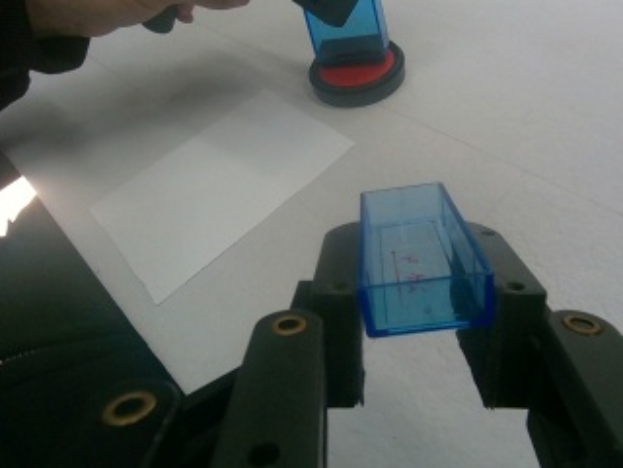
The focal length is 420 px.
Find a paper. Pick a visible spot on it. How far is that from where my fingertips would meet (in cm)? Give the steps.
Where the fingertips would meet: at (404, 258), depth: about 11.2 cm
Paper: at (182, 211), depth: about 26.0 cm
Forward = object depth - fingertip depth = 26.0 - 11.2 = 14.8 cm
Right of the fingertips: about -12.5 cm
Down from the fingertips: about -2.0 cm
Straight-line distance = sqrt(forward^2 + right^2 + down^2) = sqrt(14.8^2 + (-12.5)^2 + (-2.0)^2) = 19.5 cm
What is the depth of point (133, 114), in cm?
33.0
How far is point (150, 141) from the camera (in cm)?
30.7
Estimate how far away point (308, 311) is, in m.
0.074
